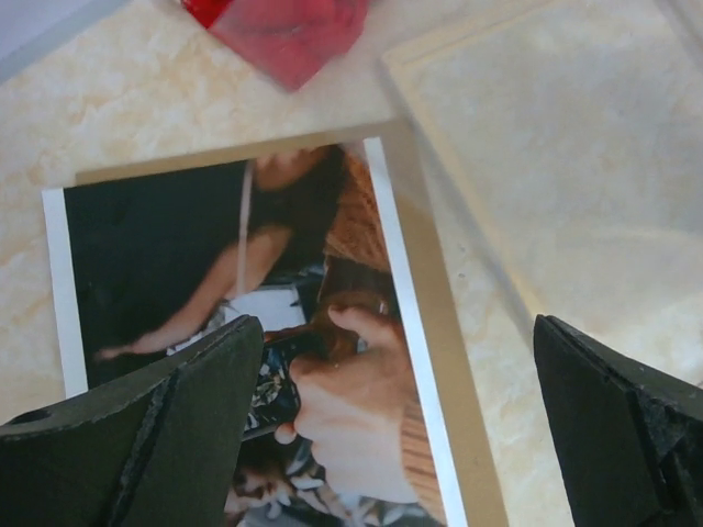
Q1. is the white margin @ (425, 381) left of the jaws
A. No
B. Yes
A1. A

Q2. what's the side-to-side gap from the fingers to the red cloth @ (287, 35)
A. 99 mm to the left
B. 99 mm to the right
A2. A

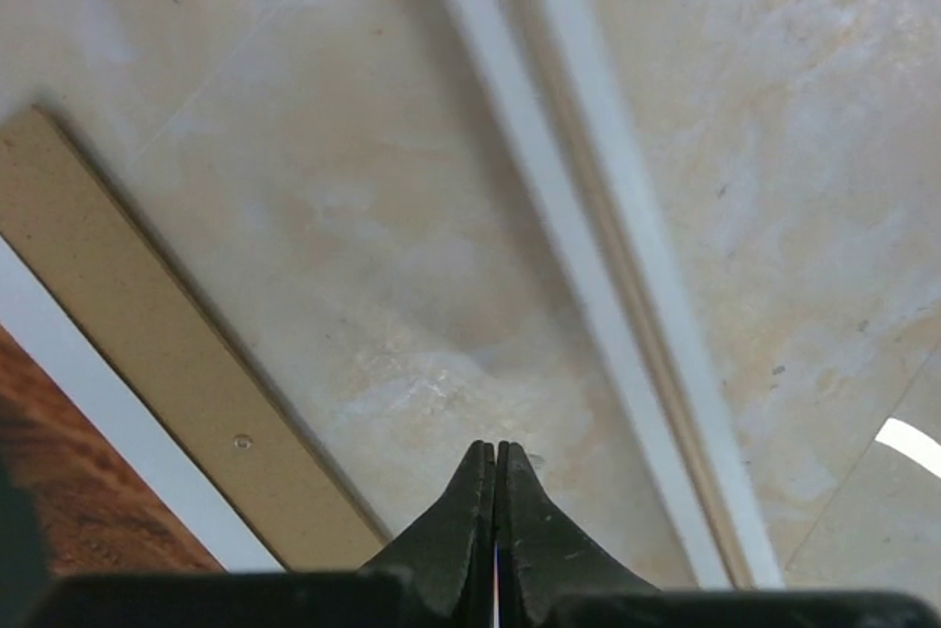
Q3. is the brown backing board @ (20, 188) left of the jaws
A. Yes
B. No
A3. A

